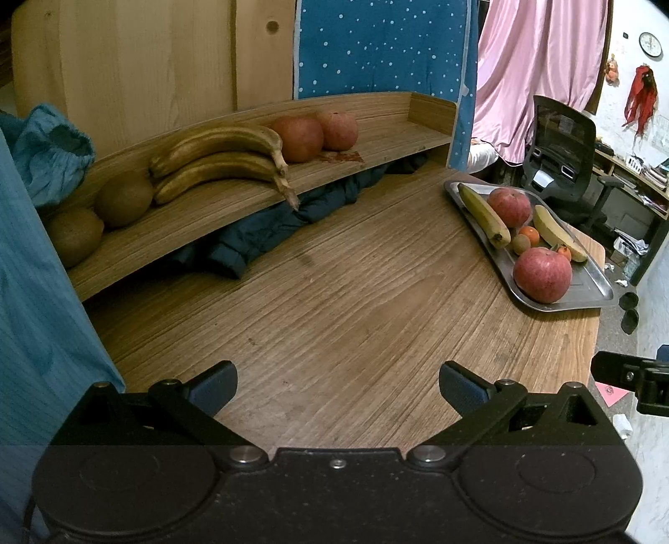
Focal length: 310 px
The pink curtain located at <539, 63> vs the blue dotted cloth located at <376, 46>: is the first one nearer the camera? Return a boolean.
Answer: false
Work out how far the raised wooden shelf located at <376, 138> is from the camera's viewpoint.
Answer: 18.4 inches
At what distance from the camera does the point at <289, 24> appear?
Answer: 11.8 inches
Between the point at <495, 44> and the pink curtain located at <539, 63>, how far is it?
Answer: 14.6 inches
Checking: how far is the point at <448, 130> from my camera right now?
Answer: 20.9 inches
